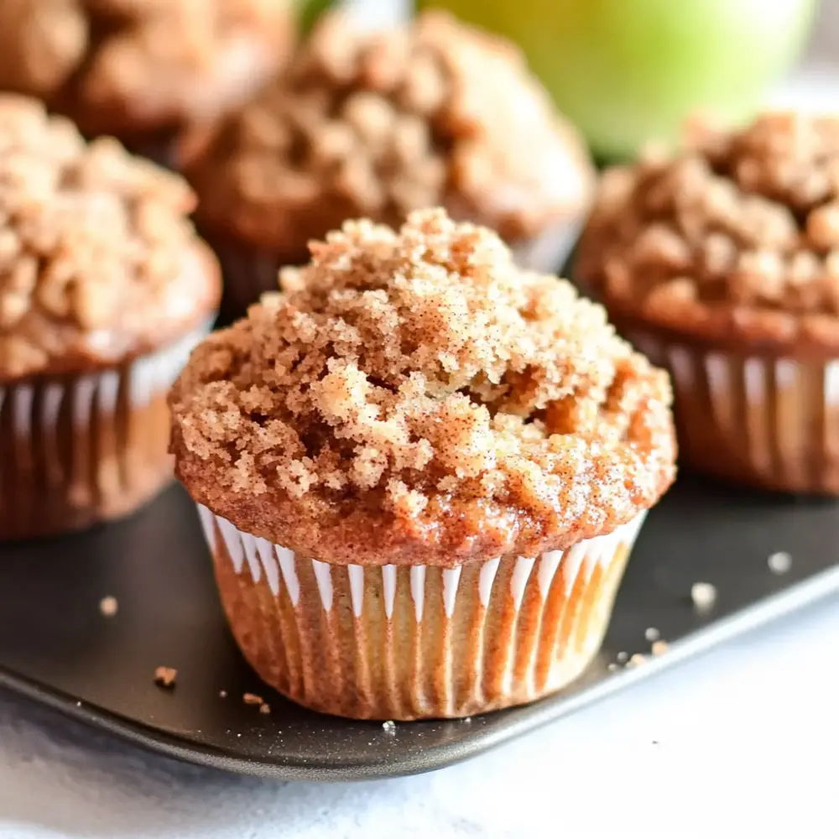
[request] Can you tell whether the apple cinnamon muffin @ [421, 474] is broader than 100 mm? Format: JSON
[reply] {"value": false}
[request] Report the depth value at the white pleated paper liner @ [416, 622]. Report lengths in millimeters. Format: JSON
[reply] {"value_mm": 264}
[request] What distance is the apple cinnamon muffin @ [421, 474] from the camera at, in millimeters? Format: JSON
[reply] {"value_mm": 253}
